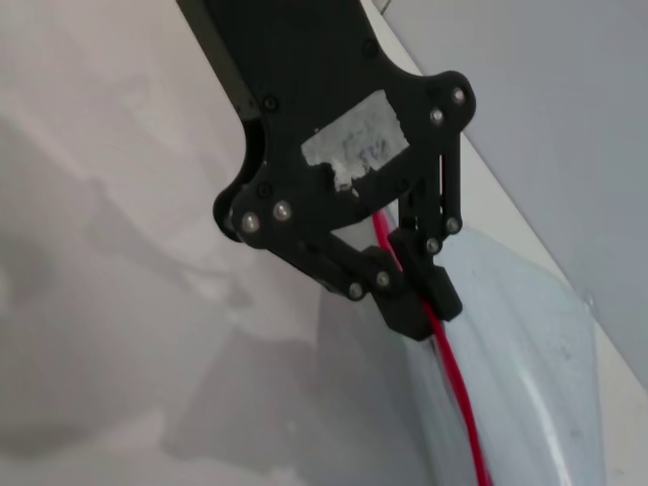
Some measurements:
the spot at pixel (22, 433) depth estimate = 9.2 inches
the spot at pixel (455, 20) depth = 20.4 inches
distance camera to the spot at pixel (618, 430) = 15.2 inches
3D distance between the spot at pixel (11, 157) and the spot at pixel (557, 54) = 14.4 inches
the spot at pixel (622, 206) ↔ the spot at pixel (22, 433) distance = 15.1 inches
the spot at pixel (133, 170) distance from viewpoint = 12.6 inches
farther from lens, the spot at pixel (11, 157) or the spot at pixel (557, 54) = the spot at pixel (557, 54)
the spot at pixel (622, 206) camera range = 16.7 inches
